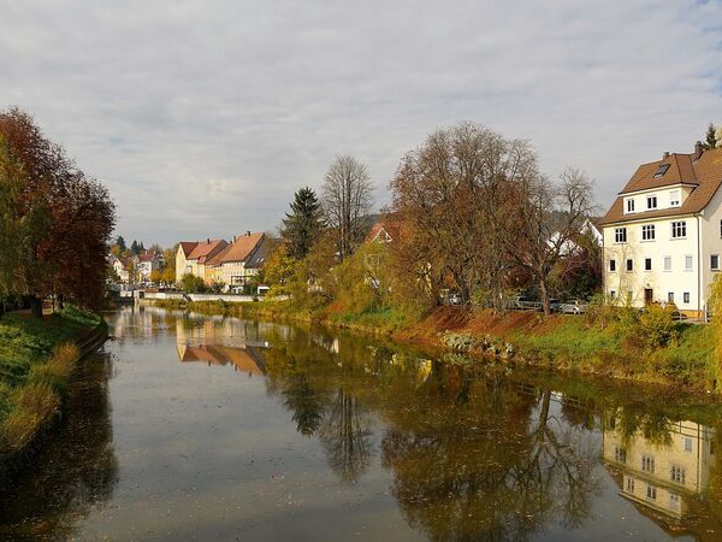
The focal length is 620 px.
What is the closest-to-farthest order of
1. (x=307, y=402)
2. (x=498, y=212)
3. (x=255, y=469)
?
(x=255, y=469)
(x=307, y=402)
(x=498, y=212)

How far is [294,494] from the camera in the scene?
510 inches

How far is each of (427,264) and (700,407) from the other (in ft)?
78.7

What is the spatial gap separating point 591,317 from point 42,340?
26.5 metres

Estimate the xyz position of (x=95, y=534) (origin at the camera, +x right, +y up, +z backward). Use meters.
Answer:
(-4.59, -4.56, -10.90)

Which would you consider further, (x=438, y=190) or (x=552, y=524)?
(x=438, y=190)

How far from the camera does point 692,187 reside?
3710 cm

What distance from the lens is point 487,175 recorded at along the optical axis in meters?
39.3

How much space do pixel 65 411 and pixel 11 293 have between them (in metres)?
6.13

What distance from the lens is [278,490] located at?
1313 cm

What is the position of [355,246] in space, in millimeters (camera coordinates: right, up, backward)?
(-452, 2236, -55999)

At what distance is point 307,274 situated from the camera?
61.3 metres

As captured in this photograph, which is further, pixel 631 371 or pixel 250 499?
pixel 631 371

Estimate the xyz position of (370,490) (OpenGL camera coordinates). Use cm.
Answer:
(20, -470, -1322)

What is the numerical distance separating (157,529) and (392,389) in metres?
14.5

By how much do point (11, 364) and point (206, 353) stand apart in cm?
1552

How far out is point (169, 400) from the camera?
2256 centimetres

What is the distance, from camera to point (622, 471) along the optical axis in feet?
48.2

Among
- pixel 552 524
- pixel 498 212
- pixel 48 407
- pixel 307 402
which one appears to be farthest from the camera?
pixel 498 212

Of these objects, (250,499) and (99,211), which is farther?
(99,211)

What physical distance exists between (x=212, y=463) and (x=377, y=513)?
4946mm

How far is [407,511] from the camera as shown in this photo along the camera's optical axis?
12020 millimetres

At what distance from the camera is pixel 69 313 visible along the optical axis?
4909cm
